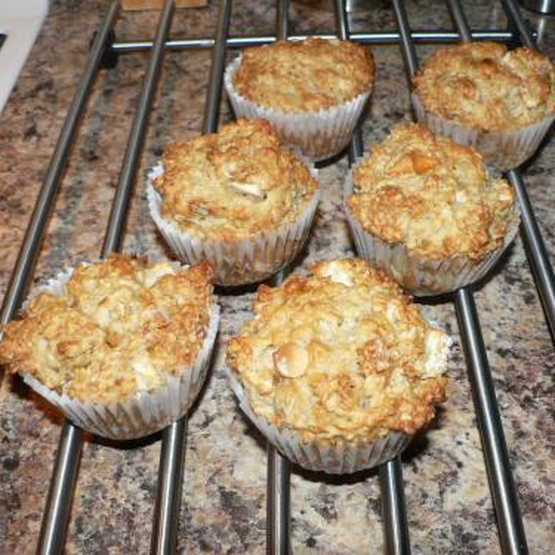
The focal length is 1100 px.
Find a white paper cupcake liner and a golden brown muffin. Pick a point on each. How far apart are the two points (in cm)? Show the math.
White paper cupcake liner: at (139, 403), depth ≈ 38.7 cm
Golden brown muffin: at (341, 357), depth ≈ 38.2 cm
Gap in the image plane ≈ 7.3 cm
Depth gap = 38.7 − 38.2 = 0.5 cm
Total distance = √(gap in the image plane² + depth gap²) = √(7.3² + 0.5²) = 7.3 cm
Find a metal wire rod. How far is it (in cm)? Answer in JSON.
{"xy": [270, 39], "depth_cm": 56.3}
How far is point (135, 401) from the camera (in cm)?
38.5
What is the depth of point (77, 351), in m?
0.39
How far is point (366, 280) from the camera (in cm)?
40.8
